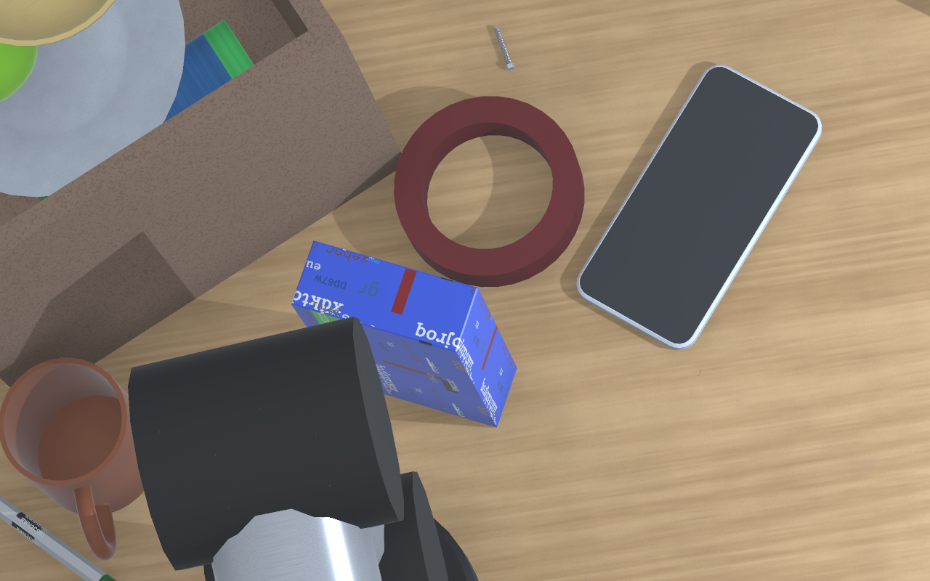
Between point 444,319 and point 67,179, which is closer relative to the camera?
point 444,319

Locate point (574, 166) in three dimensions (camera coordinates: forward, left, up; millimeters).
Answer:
(1978, -62, 71)

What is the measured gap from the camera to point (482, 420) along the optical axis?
6.435 ft

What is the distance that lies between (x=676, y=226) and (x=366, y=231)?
181 millimetres

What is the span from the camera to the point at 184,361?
5.637ft

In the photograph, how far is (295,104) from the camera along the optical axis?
184.9cm

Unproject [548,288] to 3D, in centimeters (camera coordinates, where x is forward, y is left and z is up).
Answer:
(198.5, -4.8, 0.1)

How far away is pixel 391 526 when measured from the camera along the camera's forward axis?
179.7 cm

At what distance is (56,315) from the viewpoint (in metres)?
1.914

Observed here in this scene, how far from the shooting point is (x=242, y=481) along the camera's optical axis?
1.681 meters

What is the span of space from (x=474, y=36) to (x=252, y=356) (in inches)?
15.44

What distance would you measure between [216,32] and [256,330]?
0.571ft

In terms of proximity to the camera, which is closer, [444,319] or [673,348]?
[444,319]

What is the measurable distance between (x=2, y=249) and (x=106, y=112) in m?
0.184

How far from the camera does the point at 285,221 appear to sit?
6.522 feet

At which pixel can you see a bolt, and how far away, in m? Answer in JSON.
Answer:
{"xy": [504, 50], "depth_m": 2.024}

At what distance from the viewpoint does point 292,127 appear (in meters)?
1.873

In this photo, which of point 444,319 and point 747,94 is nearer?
point 444,319
